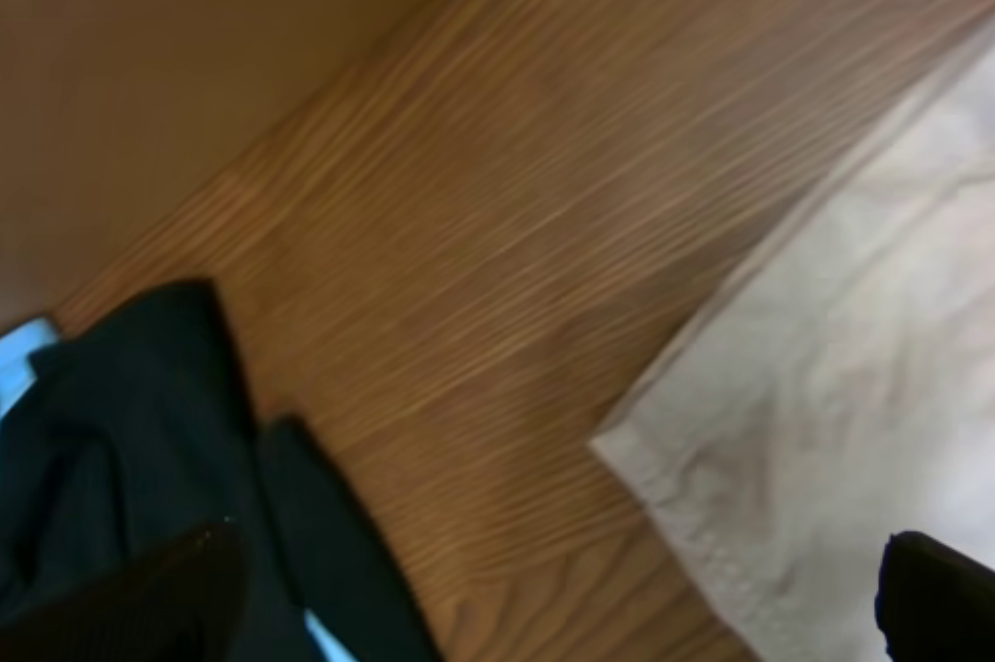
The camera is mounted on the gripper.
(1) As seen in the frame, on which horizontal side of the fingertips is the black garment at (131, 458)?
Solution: left
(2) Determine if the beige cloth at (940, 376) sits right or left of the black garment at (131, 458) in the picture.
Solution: right
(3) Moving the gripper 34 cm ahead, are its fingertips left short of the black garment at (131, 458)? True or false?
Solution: False.
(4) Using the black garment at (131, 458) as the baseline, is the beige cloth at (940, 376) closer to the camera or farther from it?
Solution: closer
